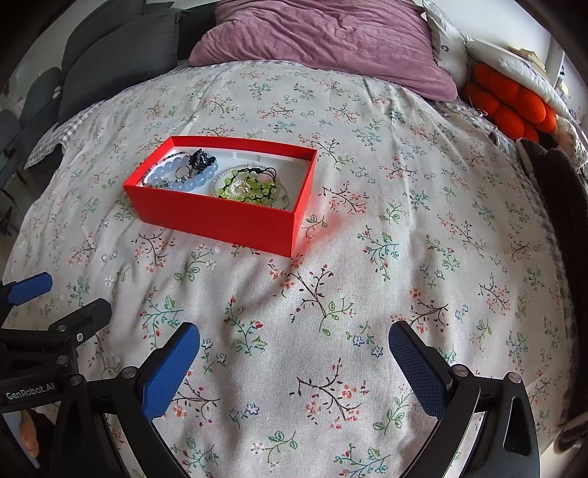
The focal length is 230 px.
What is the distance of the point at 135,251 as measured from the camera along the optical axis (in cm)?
19.5

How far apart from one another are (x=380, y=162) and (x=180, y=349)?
1.014 ft

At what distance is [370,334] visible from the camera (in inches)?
6.73

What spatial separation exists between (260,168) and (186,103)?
0.295 meters

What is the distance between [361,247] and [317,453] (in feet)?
0.599

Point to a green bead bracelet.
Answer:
[242,190]

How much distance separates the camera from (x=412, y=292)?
19.4 cm

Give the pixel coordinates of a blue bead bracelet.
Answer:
(172, 178)

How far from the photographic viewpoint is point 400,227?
22.6 centimetres

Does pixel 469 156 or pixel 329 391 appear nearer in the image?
pixel 329 391

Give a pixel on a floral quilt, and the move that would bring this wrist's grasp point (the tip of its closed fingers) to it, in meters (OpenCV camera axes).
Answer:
(368,293), offset (0.062, -0.006, 0.059)

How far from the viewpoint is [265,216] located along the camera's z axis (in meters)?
0.165

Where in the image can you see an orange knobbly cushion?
(519, 104)

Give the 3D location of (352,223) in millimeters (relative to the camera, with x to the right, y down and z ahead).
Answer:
(57, -35, 220)

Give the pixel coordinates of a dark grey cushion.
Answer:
(117, 54)

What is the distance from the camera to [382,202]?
23.9cm

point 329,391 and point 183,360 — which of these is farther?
point 329,391

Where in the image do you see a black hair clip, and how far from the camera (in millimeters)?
(200, 159), 195 millimeters

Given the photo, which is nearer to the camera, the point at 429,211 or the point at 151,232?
the point at 151,232

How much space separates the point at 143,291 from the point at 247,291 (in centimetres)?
10.5

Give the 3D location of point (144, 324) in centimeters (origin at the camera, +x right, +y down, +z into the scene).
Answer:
(-13.3, 5.9, 16.3)

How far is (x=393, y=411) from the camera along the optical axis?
136mm

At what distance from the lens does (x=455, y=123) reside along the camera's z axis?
14.87 inches
